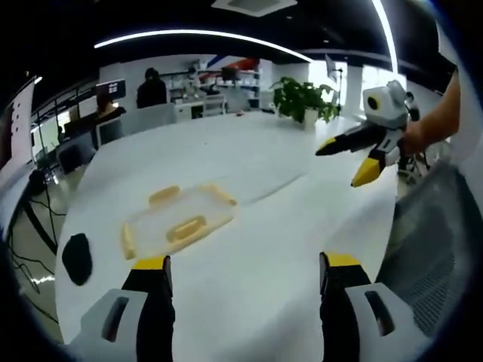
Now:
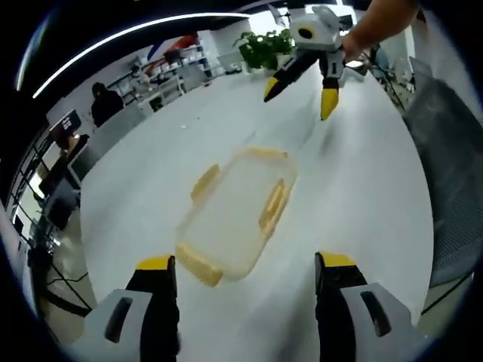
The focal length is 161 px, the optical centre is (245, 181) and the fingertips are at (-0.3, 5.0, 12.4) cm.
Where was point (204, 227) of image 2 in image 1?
[146, 223]
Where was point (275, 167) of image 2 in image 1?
[215, 207]
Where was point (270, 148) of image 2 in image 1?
[225, 192]
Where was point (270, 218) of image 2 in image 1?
[180, 238]
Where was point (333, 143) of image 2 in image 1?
[284, 208]
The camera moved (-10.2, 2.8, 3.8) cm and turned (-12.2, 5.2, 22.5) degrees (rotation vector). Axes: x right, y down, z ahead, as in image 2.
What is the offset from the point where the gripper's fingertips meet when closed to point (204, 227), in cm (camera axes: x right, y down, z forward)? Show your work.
Same point in image 1: (146, 223)
Lens distortion: too large to triangulate
Depth by eye: about 18.8 cm
Right of the camera: about -5.1 cm
Down from the camera: about 5.7 cm
From the fingertips = (right, down, depth) - fingertips = (-5.1, 5.7, 18.8) - (-0.3, 5.0, 12.4) = (-4.8, 0.7, 6.4) cm
Between the fingers? no
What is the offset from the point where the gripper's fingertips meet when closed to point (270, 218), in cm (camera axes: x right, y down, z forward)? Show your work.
Same point in image 1: (180, 238)
Lens distortion: too large to triangulate
Depth by eye: about 15.6 cm
Right of the camera = (x - centre x) * depth / focal length = (270 - 245) * 15.6 / 161 = 2.4 cm
Down from the camera = (y - centre y) * depth / focal length = (218 - 181) * 15.6 / 161 = 3.6 cm
From the fingertips = (right, down, depth) - fingertips = (2.4, 3.6, 15.6) - (-0.3, 5.0, 12.4) = (2.7, -1.4, 3.2) cm
Between the fingers? no
